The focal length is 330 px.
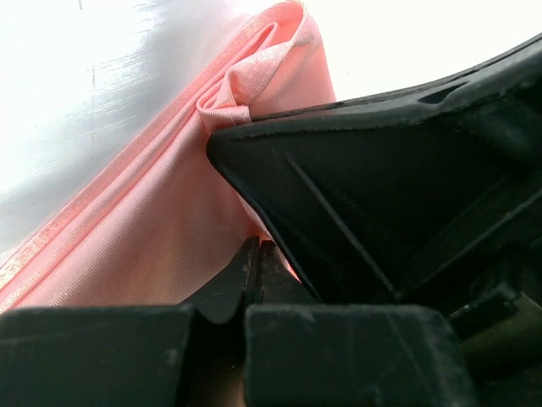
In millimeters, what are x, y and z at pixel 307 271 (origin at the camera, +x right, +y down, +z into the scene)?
(10, 19, 98)

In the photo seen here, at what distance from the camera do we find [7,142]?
8.8cm

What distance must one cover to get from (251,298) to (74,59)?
0.267 ft

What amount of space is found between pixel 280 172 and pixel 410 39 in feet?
0.42

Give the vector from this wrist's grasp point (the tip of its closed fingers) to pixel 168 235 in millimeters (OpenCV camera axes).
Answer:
(-33, -6, -27)

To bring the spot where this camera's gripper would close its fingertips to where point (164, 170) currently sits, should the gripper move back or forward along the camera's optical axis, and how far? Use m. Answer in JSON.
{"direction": "back", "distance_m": 0.038}

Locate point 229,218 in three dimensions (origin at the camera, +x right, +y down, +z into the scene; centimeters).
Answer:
(-1.8, 0.4, 13.6)

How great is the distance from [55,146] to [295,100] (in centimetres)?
8.3

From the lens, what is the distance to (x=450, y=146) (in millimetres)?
61

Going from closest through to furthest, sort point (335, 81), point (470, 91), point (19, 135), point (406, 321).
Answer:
point (406, 321), point (470, 91), point (19, 135), point (335, 81)

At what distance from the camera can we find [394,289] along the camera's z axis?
0.248ft

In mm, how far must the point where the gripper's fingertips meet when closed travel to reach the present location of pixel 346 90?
83

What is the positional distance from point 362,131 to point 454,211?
2.5 cm

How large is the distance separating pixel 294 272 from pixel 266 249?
2.7 centimetres

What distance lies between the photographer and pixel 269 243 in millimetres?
134

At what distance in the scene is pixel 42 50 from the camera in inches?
3.41

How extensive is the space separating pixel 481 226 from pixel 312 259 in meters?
0.05

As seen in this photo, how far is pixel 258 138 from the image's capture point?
98 millimetres

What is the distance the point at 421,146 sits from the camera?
0.213 feet

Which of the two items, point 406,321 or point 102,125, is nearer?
point 406,321

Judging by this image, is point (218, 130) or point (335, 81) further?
point (335, 81)

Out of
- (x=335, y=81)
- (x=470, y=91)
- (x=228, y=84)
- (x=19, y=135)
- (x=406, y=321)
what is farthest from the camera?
(x=335, y=81)

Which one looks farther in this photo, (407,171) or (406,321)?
(407,171)

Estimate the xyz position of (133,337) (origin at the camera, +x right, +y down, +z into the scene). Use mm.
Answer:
(-14, 13, 32)

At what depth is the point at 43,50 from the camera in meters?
0.09

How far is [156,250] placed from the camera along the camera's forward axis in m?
0.12

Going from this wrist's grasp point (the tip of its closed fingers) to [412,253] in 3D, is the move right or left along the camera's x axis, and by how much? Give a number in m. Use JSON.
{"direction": "right", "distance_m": 0.037}
